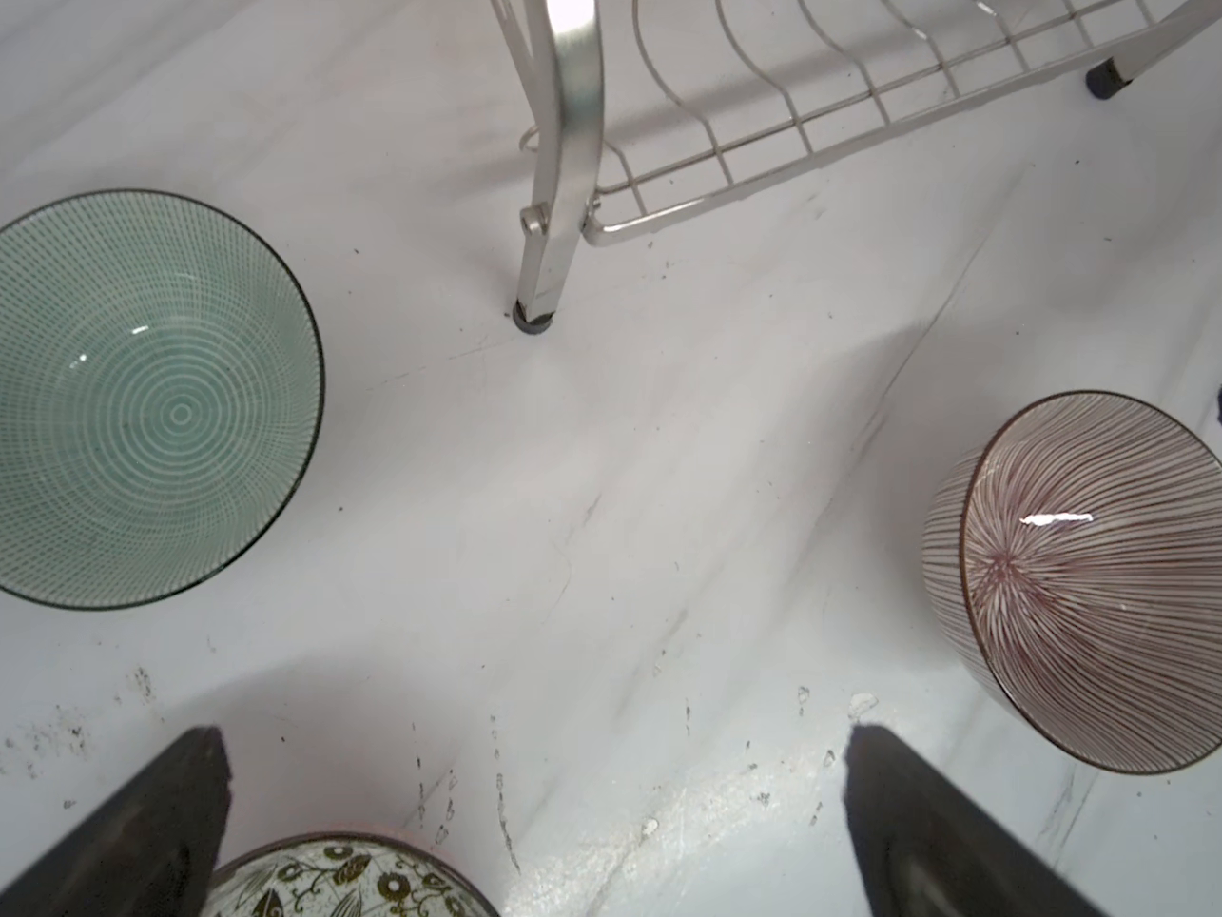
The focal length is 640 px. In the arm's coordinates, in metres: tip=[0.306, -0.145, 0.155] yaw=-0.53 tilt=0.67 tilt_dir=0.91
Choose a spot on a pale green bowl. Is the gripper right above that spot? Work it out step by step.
Pale green bowl: pixel (113, 373)
Where the gripper would land: (489, 629)
Error right in the image: about -0.131 m
Error up in the image: about 0.083 m
Image right, in the arm's axes = (cos(yaw), sin(yaw)) = (cos(-0.53), sin(-0.53)) = (0.863, -0.506)
Image up, in the arm's axes = (-sin(yaw), cos(yaw)) = (0.506, 0.863)
Move = error right * image right + error up * image up = -0.131 * (0.863, -0.506) + 0.083 * (0.506, 0.863) = (-0.071, 0.138) m
Target = tip + move = (0.306, -0.145) + (-0.071, 0.138) = (0.235, -0.007) m
Length of the move = sqrt((-0.071)^2 + 0.138^2) = 0.155 m
Lined up (within 0.02 m)? 0.155 >= 0.02, so no
